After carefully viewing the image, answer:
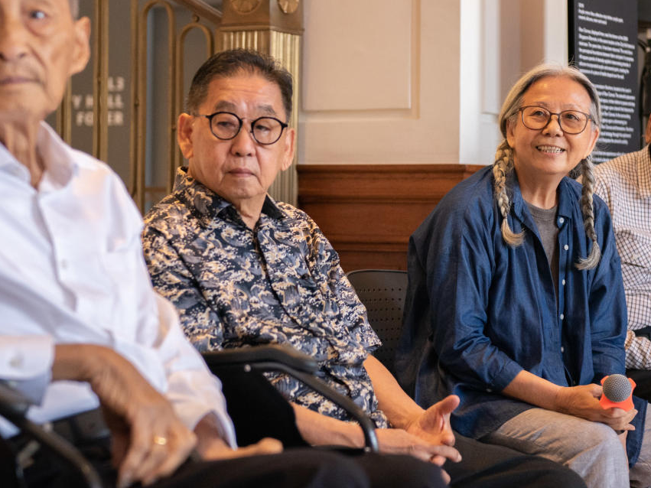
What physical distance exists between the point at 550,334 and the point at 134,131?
2.25 metres

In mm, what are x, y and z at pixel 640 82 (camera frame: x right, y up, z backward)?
(1683, 865, -5513)

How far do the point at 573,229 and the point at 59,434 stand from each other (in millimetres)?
1568

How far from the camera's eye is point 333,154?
3.90 meters

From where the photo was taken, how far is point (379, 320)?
2.68 meters

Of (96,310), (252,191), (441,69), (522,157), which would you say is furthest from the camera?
(441,69)

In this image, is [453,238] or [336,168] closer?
[453,238]

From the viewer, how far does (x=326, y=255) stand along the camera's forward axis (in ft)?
7.44

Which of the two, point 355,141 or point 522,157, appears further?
point 355,141

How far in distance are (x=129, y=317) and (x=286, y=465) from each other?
0.38 m

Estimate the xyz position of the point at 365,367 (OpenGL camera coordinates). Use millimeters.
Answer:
(89, -278, -2315)

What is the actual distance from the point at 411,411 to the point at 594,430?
1.32ft

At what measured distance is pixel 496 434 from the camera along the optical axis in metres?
2.36

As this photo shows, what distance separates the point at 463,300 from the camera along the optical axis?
2.39 meters

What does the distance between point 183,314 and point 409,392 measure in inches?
31.7

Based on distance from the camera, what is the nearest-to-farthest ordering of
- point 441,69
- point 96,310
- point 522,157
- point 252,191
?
point 96,310, point 252,191, point 522,157, point 441,69

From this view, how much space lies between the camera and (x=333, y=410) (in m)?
2.04

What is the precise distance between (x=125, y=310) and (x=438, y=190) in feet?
7.25

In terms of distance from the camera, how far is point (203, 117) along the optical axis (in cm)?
216

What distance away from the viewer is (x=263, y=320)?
201 cm

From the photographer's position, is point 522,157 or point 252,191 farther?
point 522,157

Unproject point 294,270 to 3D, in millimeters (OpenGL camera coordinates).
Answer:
(-66, -55, -2138)

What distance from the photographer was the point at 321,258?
7.36 feet
